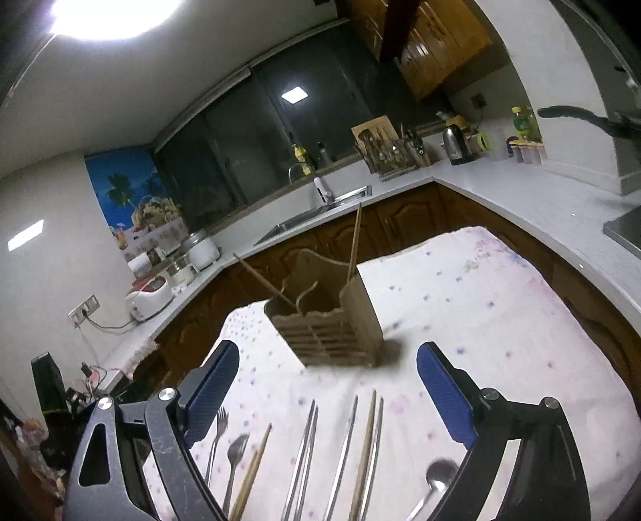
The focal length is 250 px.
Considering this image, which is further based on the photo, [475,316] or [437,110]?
[437,110]

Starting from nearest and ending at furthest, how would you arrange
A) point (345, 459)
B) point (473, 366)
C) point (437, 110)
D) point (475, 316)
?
1. point (345, 459)
2. point (473, 366)
3. point (475, 316)
4. point (437, 110)

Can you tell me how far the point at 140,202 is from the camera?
1714mm

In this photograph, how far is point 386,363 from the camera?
35.0cm

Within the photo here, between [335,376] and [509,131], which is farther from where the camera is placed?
[509,131]

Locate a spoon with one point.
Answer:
(438, 474)

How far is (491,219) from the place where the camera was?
1.931 ft

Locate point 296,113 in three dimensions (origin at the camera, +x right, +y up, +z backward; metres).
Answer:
(-0.237, 1.317, -1.698)

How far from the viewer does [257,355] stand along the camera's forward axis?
1.714 ft

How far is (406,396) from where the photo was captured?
282 mm

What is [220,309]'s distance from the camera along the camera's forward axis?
146.6 centimetres

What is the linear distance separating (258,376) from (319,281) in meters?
0.24

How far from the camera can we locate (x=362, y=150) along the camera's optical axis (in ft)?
4.82

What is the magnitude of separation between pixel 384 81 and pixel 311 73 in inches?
23.39

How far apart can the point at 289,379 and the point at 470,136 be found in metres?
1.56

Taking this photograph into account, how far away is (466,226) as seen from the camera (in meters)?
0.92

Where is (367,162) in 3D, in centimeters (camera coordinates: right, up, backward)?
(28.0, 74.0, -149.9)

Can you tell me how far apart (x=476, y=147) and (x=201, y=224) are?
247.6 centimetres
